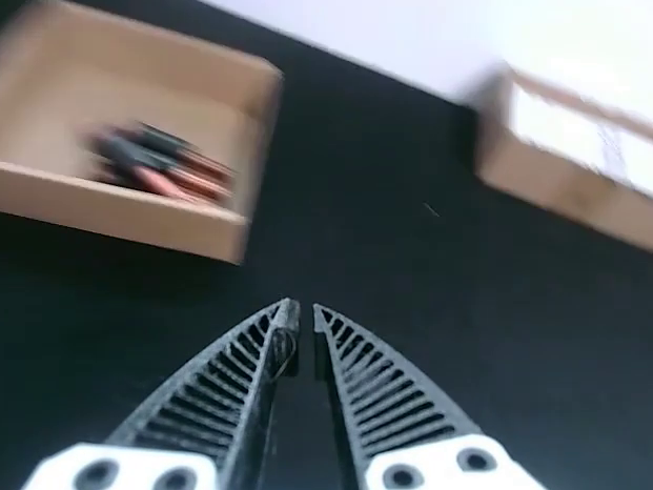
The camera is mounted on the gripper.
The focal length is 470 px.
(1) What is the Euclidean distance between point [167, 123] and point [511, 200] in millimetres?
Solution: 281 millimeters
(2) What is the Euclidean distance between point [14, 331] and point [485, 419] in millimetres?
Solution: 249 millimeters
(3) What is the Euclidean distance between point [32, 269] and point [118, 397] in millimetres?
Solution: 87 millimeters
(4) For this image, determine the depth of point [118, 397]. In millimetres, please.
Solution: 228 millimeters
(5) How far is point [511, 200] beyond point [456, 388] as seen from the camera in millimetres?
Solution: 123 millimeters
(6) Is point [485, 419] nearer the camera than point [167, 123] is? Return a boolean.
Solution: true
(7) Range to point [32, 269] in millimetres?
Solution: 257 millimeters
